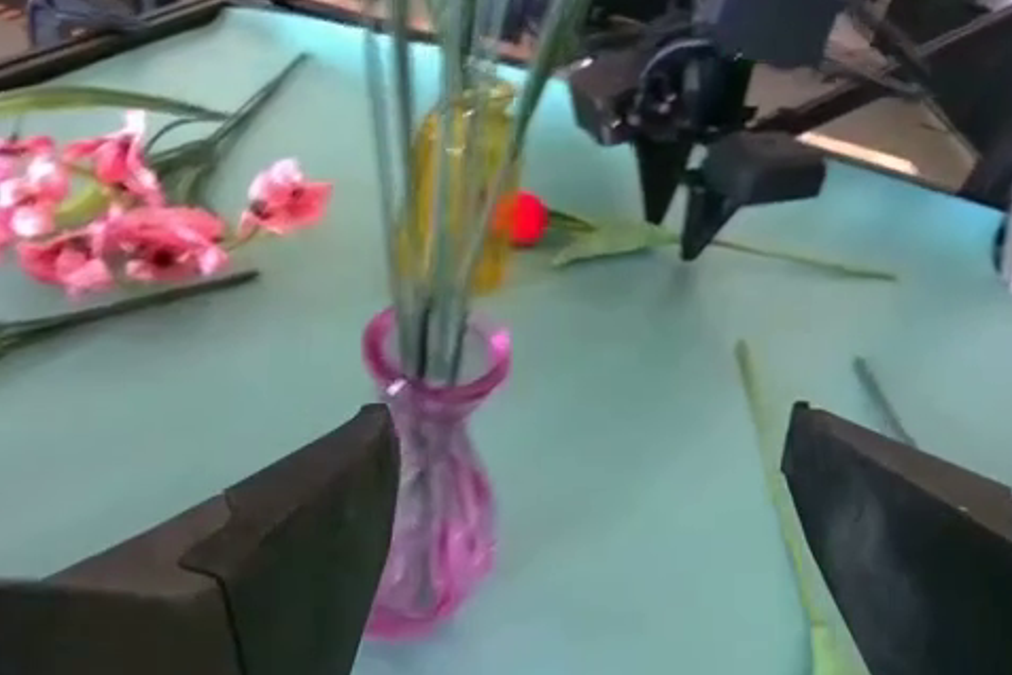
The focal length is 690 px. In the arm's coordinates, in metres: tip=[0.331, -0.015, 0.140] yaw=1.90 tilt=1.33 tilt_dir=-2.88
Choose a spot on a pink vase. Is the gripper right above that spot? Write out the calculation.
Pink vase: pixel (425, 482)
Going straight down, the gripper lands: below the image
Gap right in the image: about -0.023 m
Gap up in the image: about 0.044 m
Image right, in the arm's axes = (cos(yaw), sin(yaw)) = (cos(1.90), sin(1.90)) = (-0.323, 0.946)
Image up, in the arm's axes = (-sin(yaw), cos(yaw)) = (-0.946, -0.323)
Move = gap right * image right + gap up * image up = -0.023 * (-0.323, 0.946) + 0.044 * (-0.946, -0.323) = (-0.034, -0.036) m
Goal = tip + move = (0.331, -0.015) + (-0.034, -0.036) = (0.297, -0.051) m
Length of the move = sqrt((-0.034)^2 + (-0.036)^2) = 0.050 m
Lined up (within 0.02 m)? 0.050 >= 0.02, so no
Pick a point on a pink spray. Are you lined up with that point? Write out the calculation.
Pink spray: pixel (64, 215)
Going straight down, the gripper lands: below the image
Gap right in the image: about -0.193 m
Gap up in the image: about 0.184 m
Image right, in the arm's axes = (cos(yaw), sin(yaw)) = (cos(1.90), sin(1.90)) = (-0.323, 0.946)
Image up, in the arm's axes = (-sin(yaw), cos(yaw)) = (-0.946, -0.323)
Move = gap right * image right + gap up * image up = -0.193 * (-0.323, 0.946) + 0.184 * (-0.946, -0.323) = (-0.112, -0.242) m
Goal = tip + move = (0.331, -0.015) + (-0.112, -0.242) = (0.219, -0.257) m
Length of the move = sqrt((-0.112)^2 + (-0.242)^2) = 0.267 m
Lined up (within 0.02 m)? 0.267 >= 0.02, so no
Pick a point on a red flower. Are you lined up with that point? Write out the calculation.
Red flower: pixel (520, 215)
Going straight down, the gripper lands: below the image
Gap right in the image: about 0.008 m
Gap up in the image: about 0.305 m
Image right, in the arm's axes = (cos(yaw), sin(yaw)) = (cos(1.90), sin(1.90)) = (-0.323, 0.946)
Image up, in the arm's axes = (-sin(yaw), cos(yaw)) = (-0.946, -0.323)
Move = gap right * image right + gap up * image up = 0.008 * (-0.323, 0.946) + 0.305 * (-0.946, -0.323) = (-0.291, -0.091) m
Goal = tip + move = (0.331, -0.015) + (-0.291, -0.091) = (0.040, -0.106) m
Length of the move = sqrt((-0.291)^2 + (-0.091)^2) = 0.305 m
Lined up (within 0.02 m)? 0.305 >= 0.02, so no
